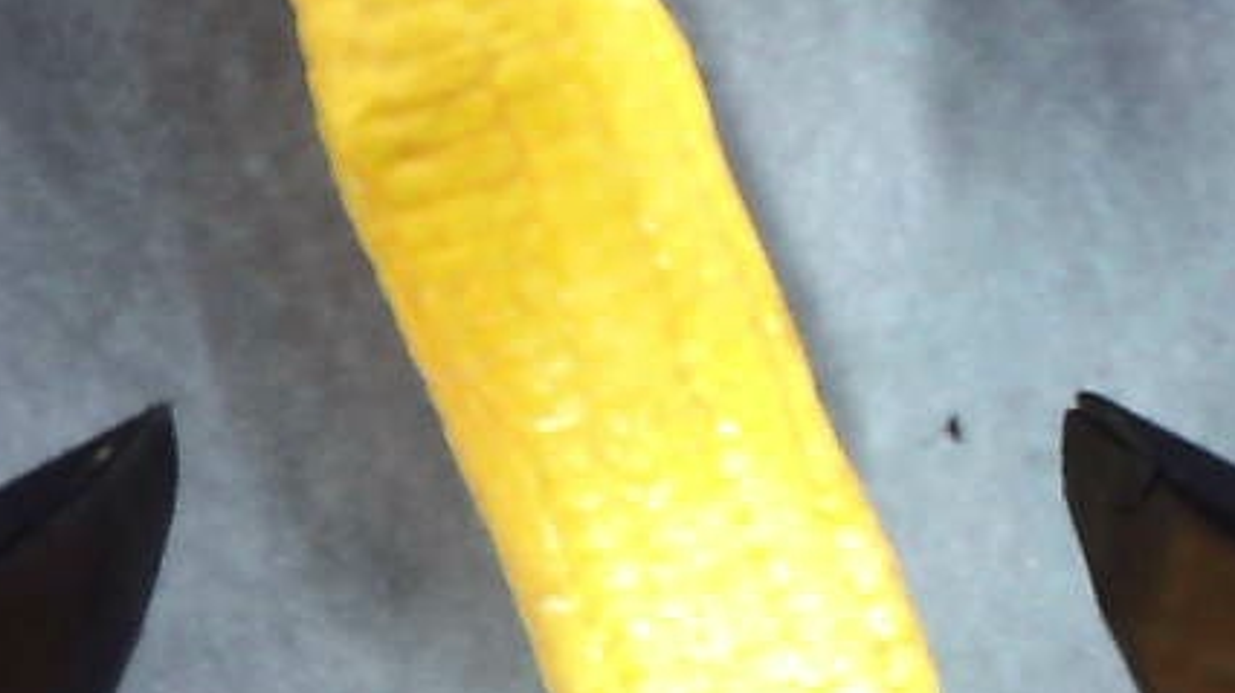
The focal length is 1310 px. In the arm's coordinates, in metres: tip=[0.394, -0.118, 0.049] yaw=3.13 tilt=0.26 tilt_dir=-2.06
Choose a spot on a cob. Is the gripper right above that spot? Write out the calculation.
Cob: pixel (595, 323)
Where the gripper would land: (623, 444)
Offset right in the picture: about -0.002 m
Offset up in the picture: about 0.012 m
Picture right, in the arm's axes = (cos(yaw), sin(yaw)) = (cos(3.13), sin(3.13)) = (-1.000, 0.012)
Picture up, in the arm's axes = (-sin(yaw), cos(yaw)) = (-0.012, -1.000)
Move = offset right * picture right + offset up * picture up = -0.002 * (-1.000, 0.012) + 0.012 * (-0.012, -1.000) = (0.002, -0.012) m
Target = tip + move = (0.394, -0.118) + (0.002, -0.012) = (0.396, -0.130) m
Distance to move = sqrt(0.002^2 + (-0.012)^2) = 0.012 m
Lined up (within 0.02 m)? 0.012 < 0.02, so yes
